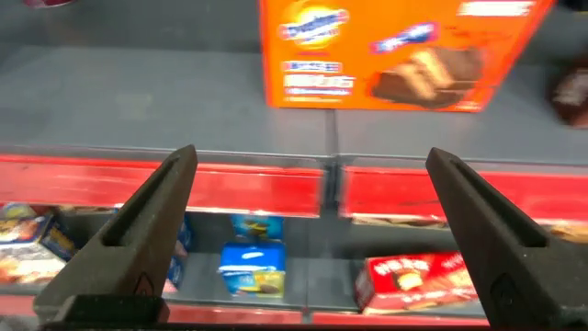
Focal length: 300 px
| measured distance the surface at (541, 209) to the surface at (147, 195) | 277 mm |
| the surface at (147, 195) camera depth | 92 mm |
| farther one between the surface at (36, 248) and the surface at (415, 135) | The surface at (36, 248) |
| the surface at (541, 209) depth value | 230 mm |
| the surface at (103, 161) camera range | 227 mm |
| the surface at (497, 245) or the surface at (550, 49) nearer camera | The surface at (497, 245) |
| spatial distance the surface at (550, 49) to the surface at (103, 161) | 445 mm |
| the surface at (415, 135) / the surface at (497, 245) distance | 171 mm |
